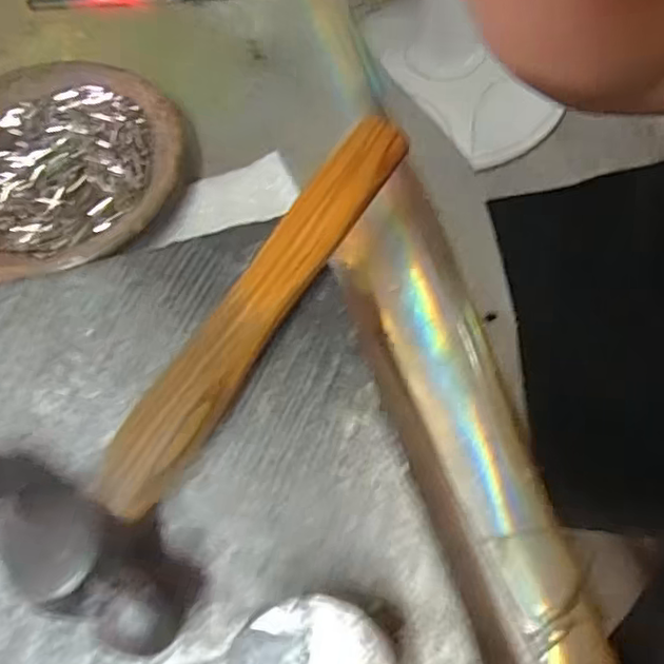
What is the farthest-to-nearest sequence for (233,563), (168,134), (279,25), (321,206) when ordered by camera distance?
(279,25) → (168,134) → (321,206) → (233,563)

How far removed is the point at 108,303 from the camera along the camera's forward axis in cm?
18.7

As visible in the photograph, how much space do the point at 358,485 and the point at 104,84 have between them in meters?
0.22

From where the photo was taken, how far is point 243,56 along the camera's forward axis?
0.31 m

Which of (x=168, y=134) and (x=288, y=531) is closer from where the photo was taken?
(x=288, y=531)

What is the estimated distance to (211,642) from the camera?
0.15 meters

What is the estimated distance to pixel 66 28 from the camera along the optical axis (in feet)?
1.05

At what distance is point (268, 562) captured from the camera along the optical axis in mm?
156

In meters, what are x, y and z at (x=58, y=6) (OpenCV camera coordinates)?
(-0.142, -0.169, 0.329)

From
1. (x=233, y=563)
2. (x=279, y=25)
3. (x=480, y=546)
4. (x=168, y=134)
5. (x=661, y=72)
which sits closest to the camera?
(x=233, y=563)

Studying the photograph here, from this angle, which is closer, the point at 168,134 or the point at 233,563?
the point at 233,563

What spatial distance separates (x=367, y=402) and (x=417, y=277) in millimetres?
95

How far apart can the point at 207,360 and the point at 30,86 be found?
20.6 centimetres

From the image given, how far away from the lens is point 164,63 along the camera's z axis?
12.04 inches

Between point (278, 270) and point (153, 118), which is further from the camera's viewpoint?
point (153, 118)

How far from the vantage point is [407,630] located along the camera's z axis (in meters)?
0.15

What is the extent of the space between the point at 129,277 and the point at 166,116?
0.11m

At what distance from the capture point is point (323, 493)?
0.16m

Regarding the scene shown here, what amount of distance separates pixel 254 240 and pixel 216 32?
17.7 centimetres

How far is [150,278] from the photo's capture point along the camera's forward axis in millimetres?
191

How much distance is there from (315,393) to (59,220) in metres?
0.15

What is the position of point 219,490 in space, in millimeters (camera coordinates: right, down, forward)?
(-28, 39, 164)

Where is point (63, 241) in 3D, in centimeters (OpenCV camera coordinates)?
(-10.5, -3.6, 25.4)
